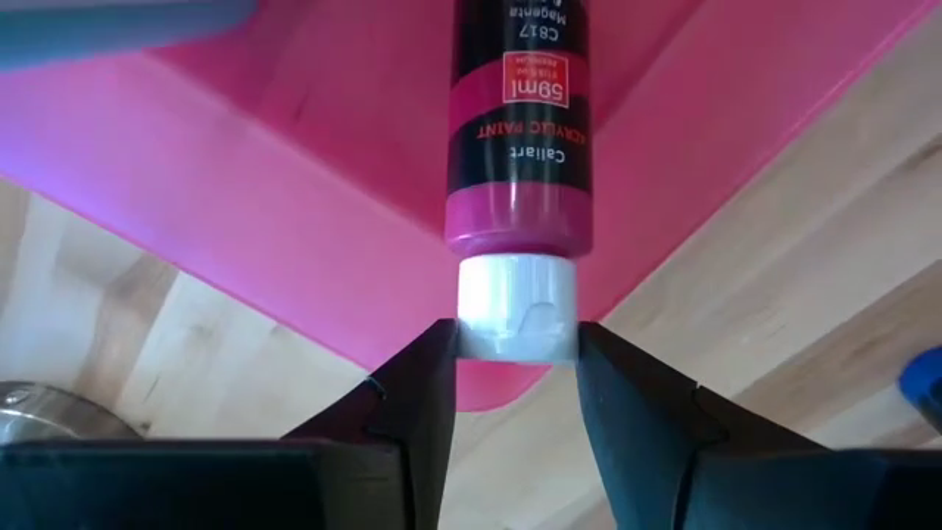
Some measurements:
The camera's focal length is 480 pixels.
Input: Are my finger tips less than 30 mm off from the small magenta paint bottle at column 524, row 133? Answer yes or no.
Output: No
